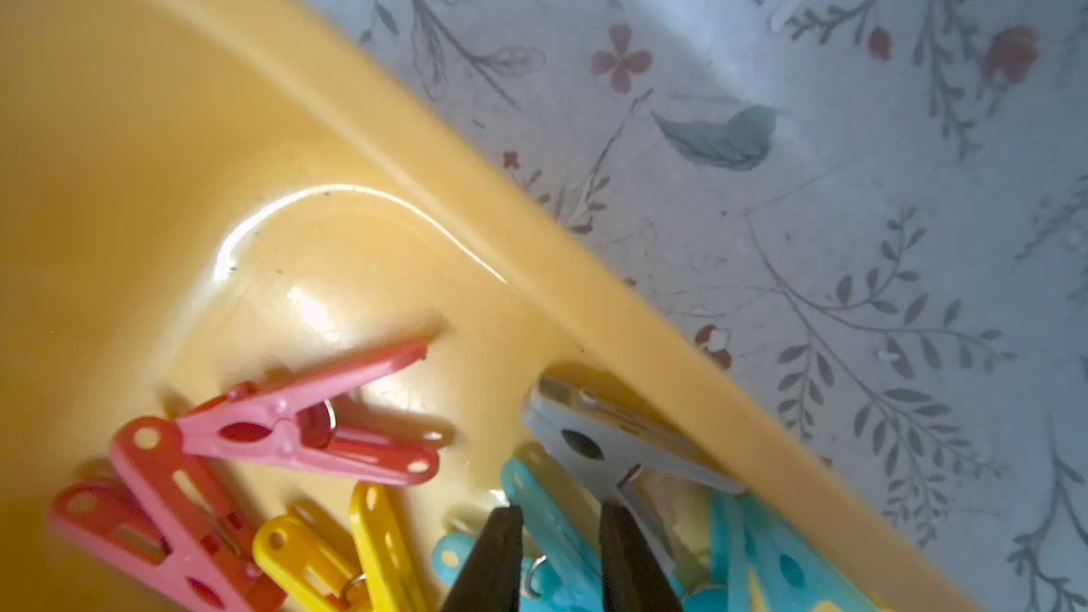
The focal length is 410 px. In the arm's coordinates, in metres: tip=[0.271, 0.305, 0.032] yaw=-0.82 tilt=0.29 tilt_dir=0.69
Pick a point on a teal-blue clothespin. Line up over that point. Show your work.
Teal-blue clothespin: pixel (552, 552)
Where the gripper would land: (561, 505)
Gap right in the image ~ -0.002 m
Gap up in the image ~ -0.010 m
Image right, in the arm's axes = (cos(yaw), sin(yaw)) = (cos(-0.82), sin(-0.82)) = (0.682, -0.731)
Image up, in the arm's axes = (-sin(yaw), cos(yaw)) = (0.731, 0.682)
Move = gap right * image right + gap up * image up = -0.002 * (0.682, -0.731) + (-0.010) * (0.731, 0.682) = (-0.009, -0.005) m
New position = tip + move = (0.271, 0.305) + (-0.009, -0.005) = (0.262, 0.300) m
Distance to move = sqrt((-0.009)**2 + (-0.005)**2) = 0.010 m
Lined up before moving (within 0.02 m)? 0.010 < 0.02, so yes
